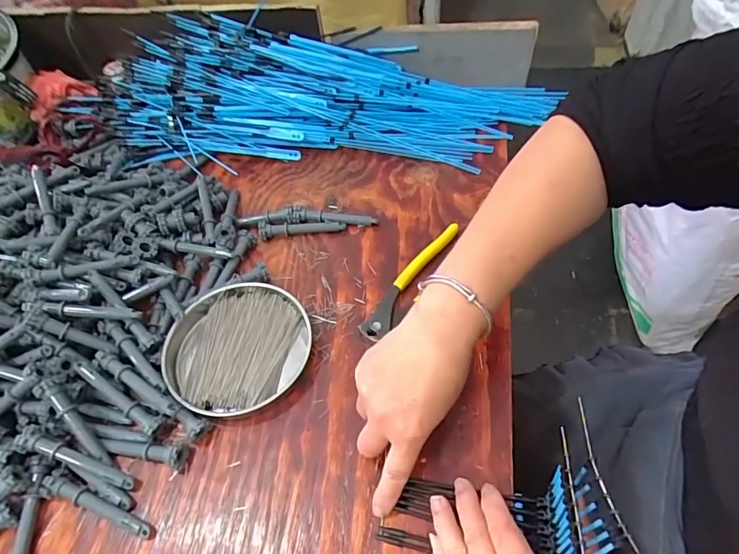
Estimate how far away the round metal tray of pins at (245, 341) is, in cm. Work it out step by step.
Edges: (162, 347), (311, 347)
Actual span ≈ 13.9 cm
Span in pixels = 311 - 162 = 149 px
Focal length ≈ 460 px
Depth = focal length × actual span / span in pixels = 460 × 13.9 / 149 = 42.9 cm
